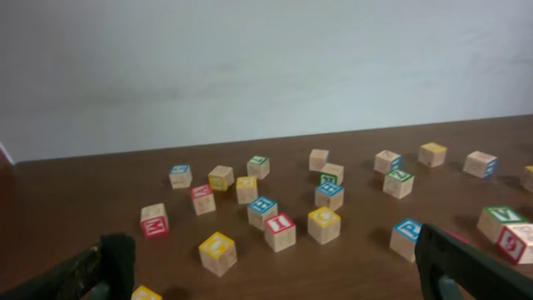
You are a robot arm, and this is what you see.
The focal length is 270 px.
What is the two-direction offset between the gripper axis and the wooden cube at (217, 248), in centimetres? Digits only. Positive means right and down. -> [-5.5, 16.2]
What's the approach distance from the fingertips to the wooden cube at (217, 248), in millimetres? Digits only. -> 155
